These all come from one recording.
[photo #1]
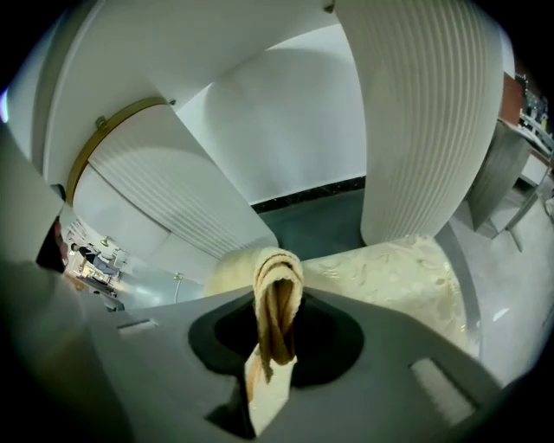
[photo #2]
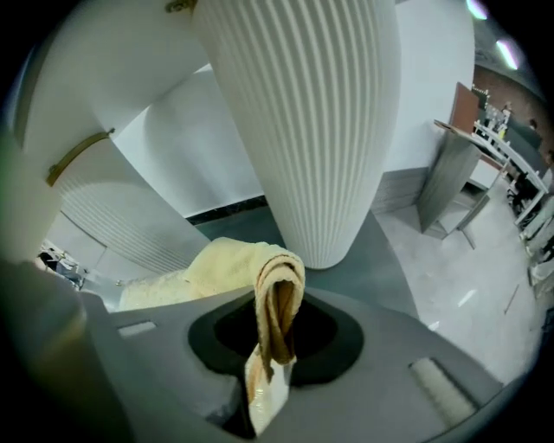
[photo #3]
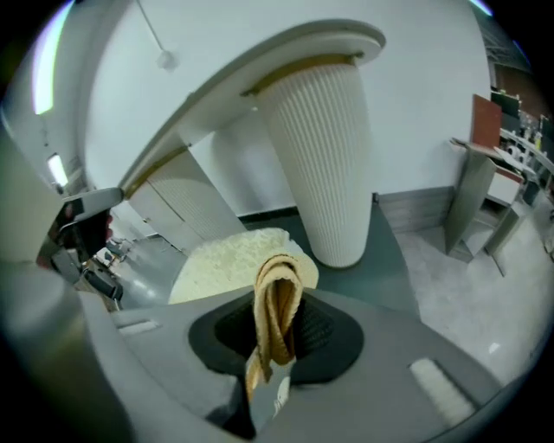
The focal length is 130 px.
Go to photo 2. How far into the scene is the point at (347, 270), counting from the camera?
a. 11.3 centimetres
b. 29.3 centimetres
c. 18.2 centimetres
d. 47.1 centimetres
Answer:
d
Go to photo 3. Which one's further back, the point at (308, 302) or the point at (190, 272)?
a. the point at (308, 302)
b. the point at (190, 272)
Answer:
b
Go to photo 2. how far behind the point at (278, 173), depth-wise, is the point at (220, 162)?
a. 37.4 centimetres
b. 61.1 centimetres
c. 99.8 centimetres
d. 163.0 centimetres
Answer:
a
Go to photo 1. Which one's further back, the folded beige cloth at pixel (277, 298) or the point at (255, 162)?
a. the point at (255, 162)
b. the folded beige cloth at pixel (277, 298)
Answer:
a
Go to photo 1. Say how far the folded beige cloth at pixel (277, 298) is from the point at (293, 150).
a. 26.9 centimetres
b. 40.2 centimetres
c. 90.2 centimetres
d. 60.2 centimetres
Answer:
d
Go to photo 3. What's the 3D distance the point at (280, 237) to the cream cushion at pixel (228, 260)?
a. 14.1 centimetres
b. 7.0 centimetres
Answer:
a
